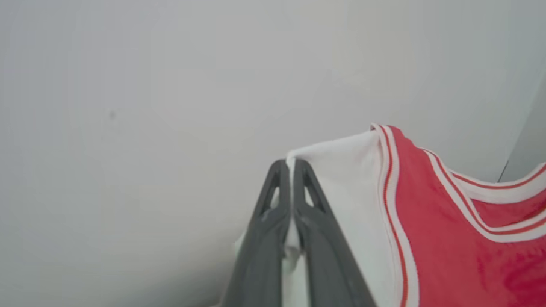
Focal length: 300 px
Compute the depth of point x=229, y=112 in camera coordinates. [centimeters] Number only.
41.5

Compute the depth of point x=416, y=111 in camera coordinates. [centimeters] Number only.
50.0

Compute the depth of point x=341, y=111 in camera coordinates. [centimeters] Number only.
46.0

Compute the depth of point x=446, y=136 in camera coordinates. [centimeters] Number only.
55.6

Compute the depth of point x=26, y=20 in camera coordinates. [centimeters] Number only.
30.1

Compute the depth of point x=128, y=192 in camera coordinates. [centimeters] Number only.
45.5

